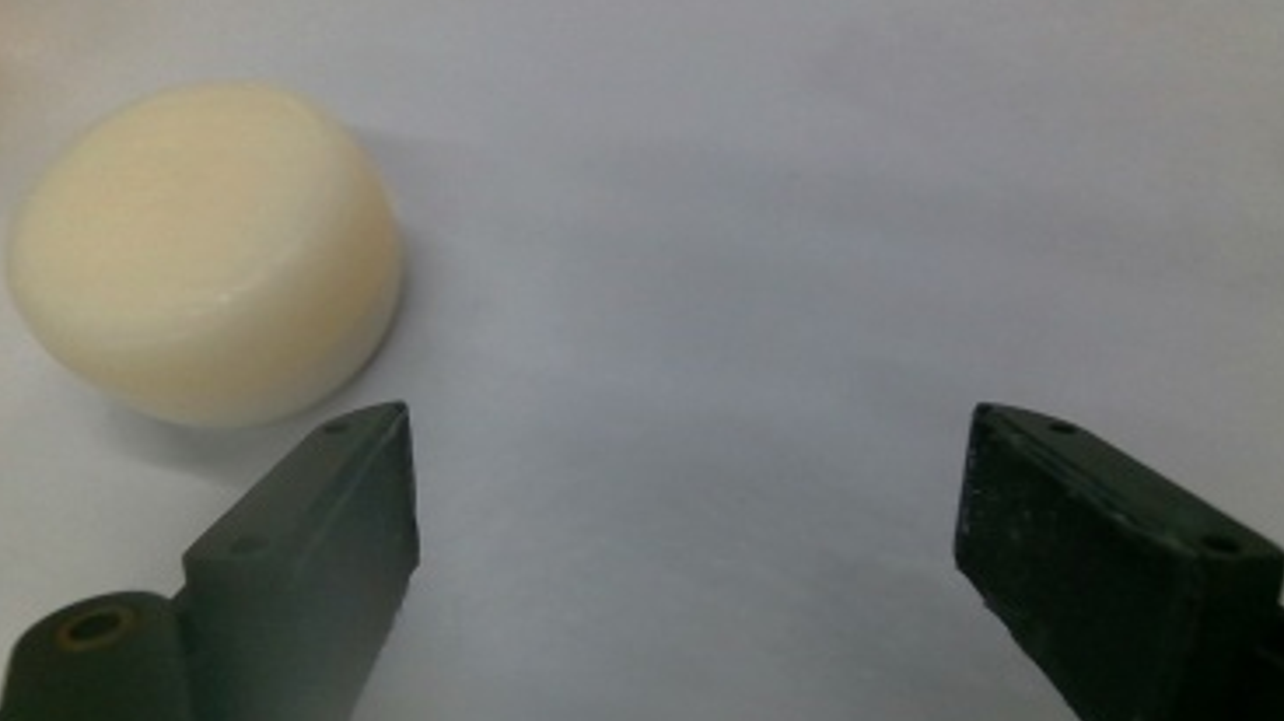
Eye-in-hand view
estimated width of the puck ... 6.4 cm
